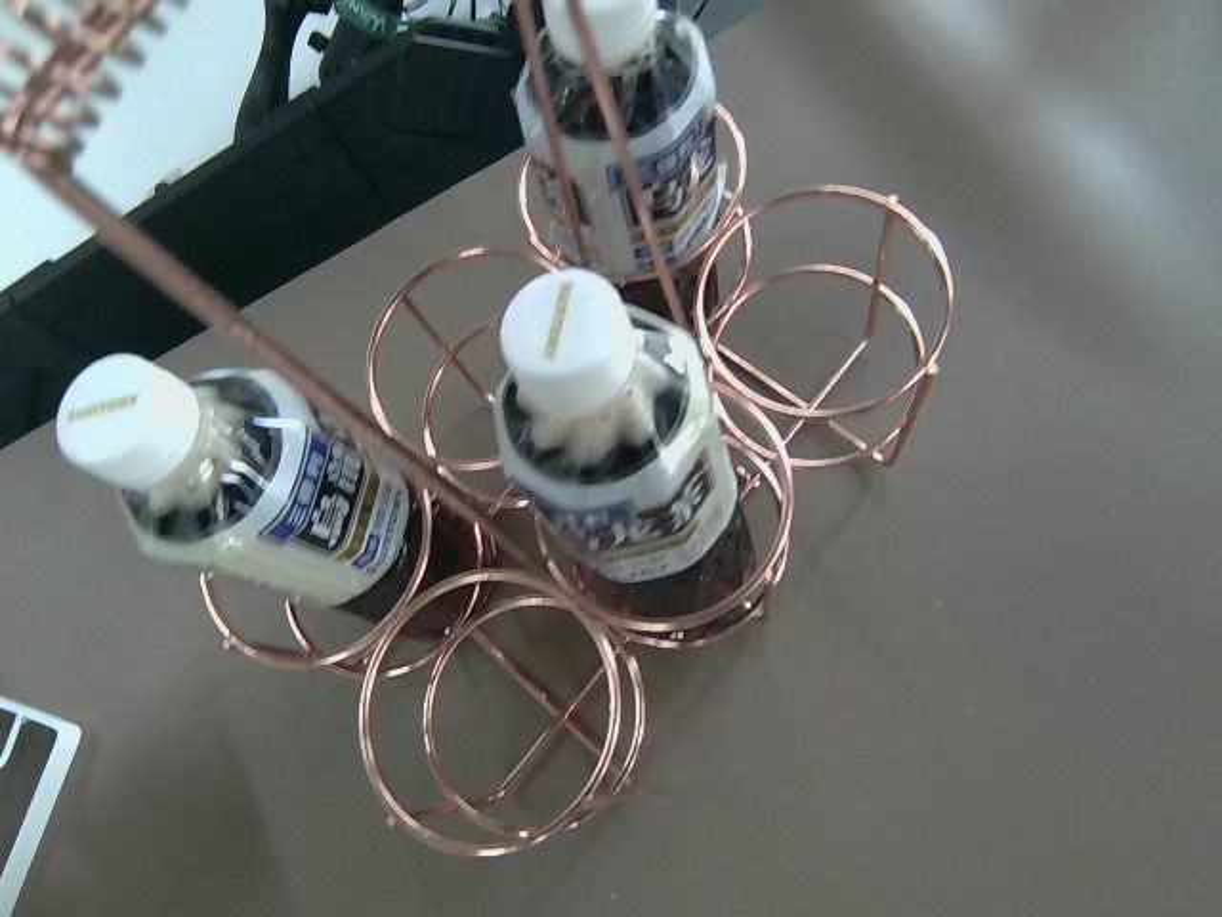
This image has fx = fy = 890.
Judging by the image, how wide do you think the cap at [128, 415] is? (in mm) 39
